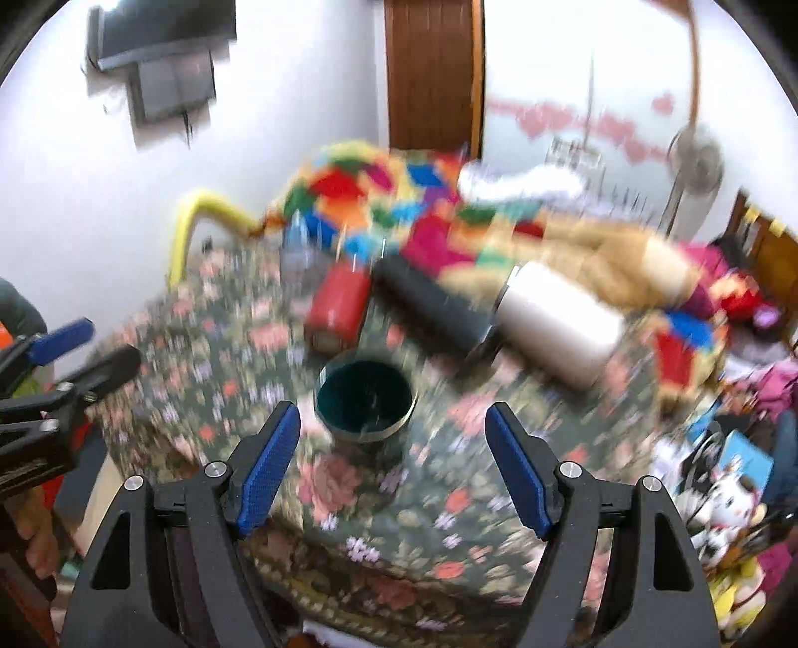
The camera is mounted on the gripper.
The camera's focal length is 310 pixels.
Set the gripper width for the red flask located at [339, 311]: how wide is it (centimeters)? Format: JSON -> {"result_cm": 6.5}
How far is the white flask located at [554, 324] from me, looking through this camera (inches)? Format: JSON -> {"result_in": 11.0}
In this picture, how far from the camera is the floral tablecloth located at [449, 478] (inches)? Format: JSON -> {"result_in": 9.6}
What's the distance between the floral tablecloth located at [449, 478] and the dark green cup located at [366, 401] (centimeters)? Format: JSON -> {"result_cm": 10.1}
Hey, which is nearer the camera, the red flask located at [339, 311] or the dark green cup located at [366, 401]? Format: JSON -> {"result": "dark green cup"}
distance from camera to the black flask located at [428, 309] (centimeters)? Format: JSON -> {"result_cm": 32.5}
